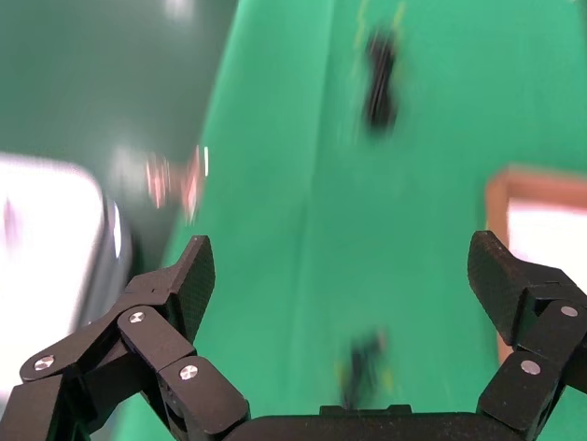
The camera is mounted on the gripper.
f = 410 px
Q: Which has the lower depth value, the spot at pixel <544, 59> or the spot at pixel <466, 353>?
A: the spot at pixel <466, 353>
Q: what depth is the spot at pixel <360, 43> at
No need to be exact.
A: ~66 centimetres
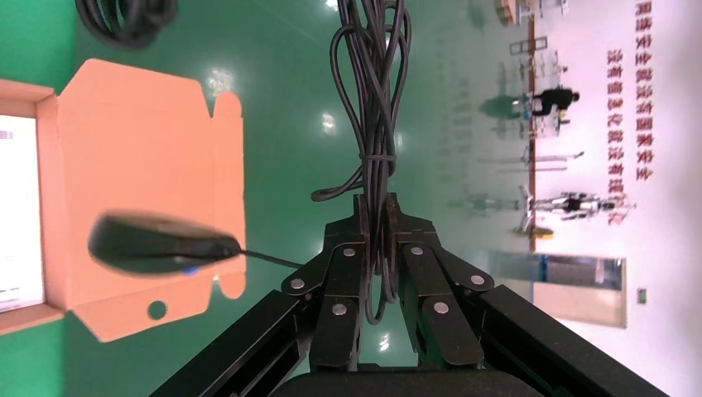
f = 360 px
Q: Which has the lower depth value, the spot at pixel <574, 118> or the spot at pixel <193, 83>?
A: the spot at pixel <193, 83>
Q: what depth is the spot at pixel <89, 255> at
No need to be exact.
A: ~38 centimetres
